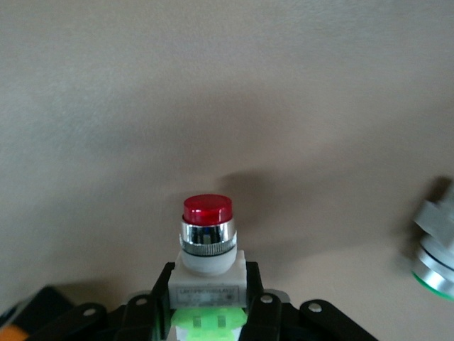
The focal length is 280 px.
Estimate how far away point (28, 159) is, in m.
0.15
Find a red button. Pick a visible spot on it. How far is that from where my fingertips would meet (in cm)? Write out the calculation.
Where the fingertips would meet: at (211, 277), depth ≈ 16.4 cm
Red button: at (206, 209), depth ≈ 12.9 cm
Ahead = object depth - fingertip depth = 12.9 - 16.4 = -3.5 cm
Right of the fingertips ≈ -0.1 cm
Down from the fingertips ≈ -4.5 cm
Distance = √(ahead² + right² + down²) = √((-3.5)² + (-0.1)² + (-4.5)²) = 5.7 cm
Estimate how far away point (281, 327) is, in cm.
10.4
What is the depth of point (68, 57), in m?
0.13
